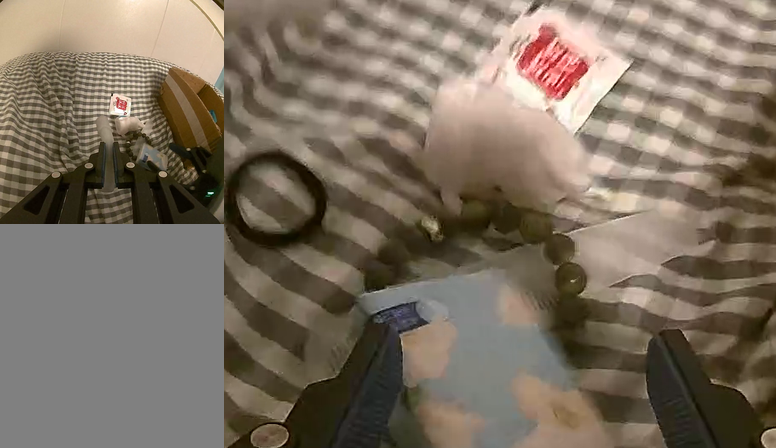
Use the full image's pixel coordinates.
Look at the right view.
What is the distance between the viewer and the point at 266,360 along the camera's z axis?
0.150 m

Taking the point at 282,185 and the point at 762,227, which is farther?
the point at 762,227

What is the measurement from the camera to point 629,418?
15.8 cm

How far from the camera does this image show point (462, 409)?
123 millimetres

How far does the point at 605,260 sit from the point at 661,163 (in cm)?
6.4

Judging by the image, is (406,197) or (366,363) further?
(406,197)

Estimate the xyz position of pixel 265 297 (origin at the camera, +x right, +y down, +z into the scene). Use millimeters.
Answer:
(-76, 24, 158)

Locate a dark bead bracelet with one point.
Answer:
(517, 225)

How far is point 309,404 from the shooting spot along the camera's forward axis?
0.084 metres

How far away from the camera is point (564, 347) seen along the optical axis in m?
0.171

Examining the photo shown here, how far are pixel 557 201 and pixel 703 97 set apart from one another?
0.110m

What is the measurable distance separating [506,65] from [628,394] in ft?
0.532

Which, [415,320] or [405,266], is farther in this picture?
[405,266]

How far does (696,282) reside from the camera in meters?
0.195

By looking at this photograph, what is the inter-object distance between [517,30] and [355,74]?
0.276ft

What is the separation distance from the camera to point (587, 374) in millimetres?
167

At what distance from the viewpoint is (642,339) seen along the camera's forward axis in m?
0.174

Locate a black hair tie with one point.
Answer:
[275,198]

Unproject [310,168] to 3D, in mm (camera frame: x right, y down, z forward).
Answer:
(-71, -20, 188)
